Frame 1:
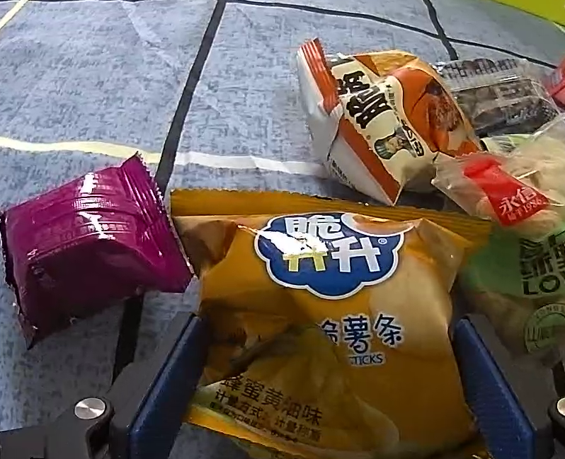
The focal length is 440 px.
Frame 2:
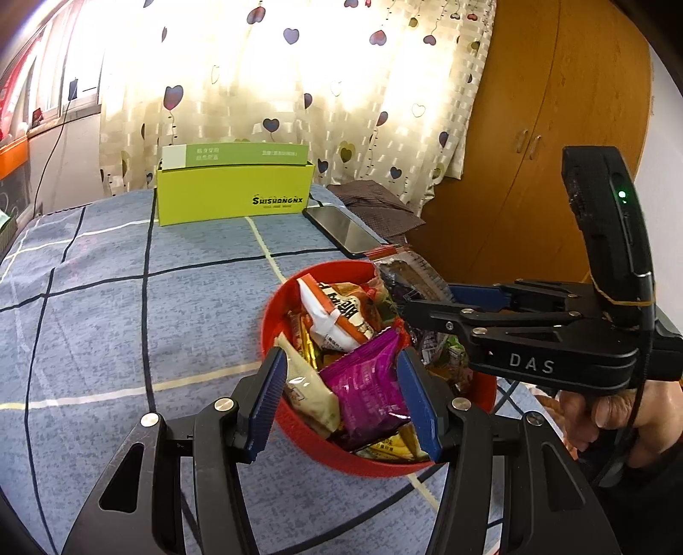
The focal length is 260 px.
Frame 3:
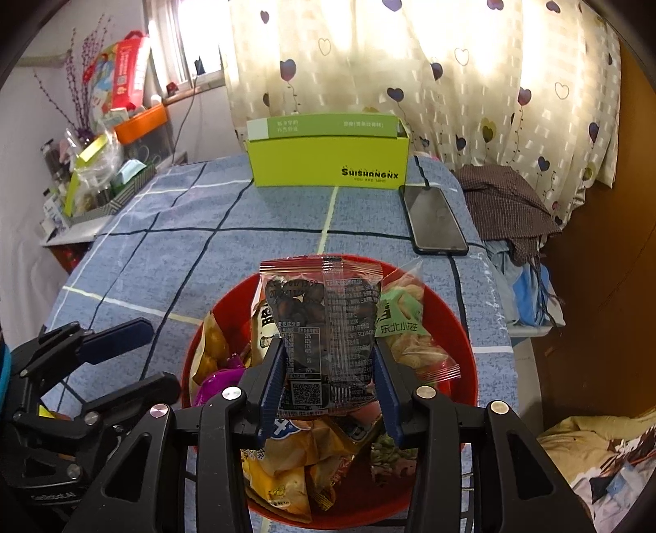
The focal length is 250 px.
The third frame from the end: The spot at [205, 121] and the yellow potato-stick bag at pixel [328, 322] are 132 millimeters apart.
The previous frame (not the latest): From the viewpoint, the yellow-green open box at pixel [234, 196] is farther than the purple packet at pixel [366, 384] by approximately 247 millimeters.
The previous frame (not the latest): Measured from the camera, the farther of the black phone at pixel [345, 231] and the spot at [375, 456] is the black phone at pixel [345, 231].
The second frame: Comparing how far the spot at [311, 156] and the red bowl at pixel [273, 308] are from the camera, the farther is the spot at [311, 156].
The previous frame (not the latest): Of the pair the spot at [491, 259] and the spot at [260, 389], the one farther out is the spot at [491, 259].
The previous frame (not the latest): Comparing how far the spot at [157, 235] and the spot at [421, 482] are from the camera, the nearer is the spot at [421, 482].
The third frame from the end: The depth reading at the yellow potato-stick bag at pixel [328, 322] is 101 millimeters.
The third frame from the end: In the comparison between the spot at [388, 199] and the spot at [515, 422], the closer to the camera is the spot at [515, 422].
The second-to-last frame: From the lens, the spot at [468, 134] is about 817 millimeters away.
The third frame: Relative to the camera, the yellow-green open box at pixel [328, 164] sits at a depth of 383 millimeters.
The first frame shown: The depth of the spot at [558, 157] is 139 millimeters.
